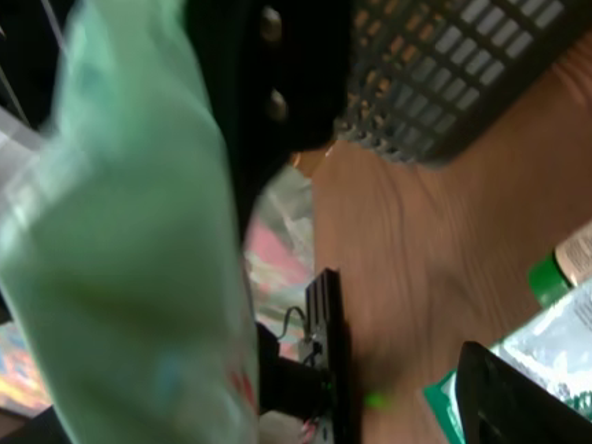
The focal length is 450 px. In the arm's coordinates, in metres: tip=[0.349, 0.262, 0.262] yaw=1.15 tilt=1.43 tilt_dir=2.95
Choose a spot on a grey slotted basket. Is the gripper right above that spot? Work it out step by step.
Grey slotted basket: pixel (460, 36)
Where the gripper would land: right of the image
Error right in the image ≈ 0.037 m (measured in the arm's xy plane; from this camera angle, the point appears left of the landing spot)
Error up in the image ≈ 0.411 m
Image right, in the arm's axes = (cos(yaw), sin(yaw)) = (cos(1.15), sin(1.15)) = (0.408, 0.913)
Image up, in the arm's axes = (-sin(yaw), cos(yaw)) = (-0.913, 0.408)
Move = error right * image right + error up * image up = 0.037 * (0.408, 0.913) + 0.411 * (-0.913, 0.408) = (-0.360, 0.201) m
Goal = tip + move = (0.349, 0.262) + (-0.360, 0.201) = (-0.011, 0.463) m
Distance to move = sqrt((-0.360)^2 + 0.201^2) = 0.412 m
Lined up (within 0.02 m)? 0.412 >= 0.02, so no
